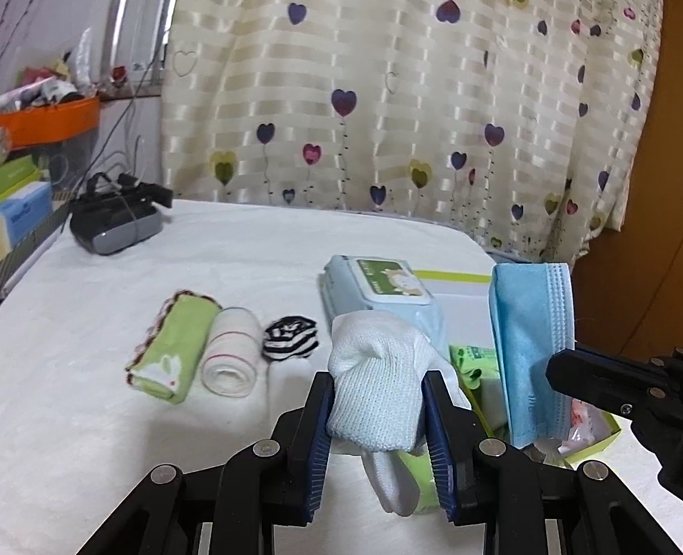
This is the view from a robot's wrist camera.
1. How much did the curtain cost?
Can't tell from the photo
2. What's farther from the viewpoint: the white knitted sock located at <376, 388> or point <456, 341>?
point <456, 341>
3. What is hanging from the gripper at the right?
It is a light blue disposable face mask.
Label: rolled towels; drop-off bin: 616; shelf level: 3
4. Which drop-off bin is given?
The drop-off bin is 616.
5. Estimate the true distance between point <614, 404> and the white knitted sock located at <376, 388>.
9.1 cm
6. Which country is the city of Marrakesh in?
Morocco
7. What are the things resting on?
A white cloth-covered surface
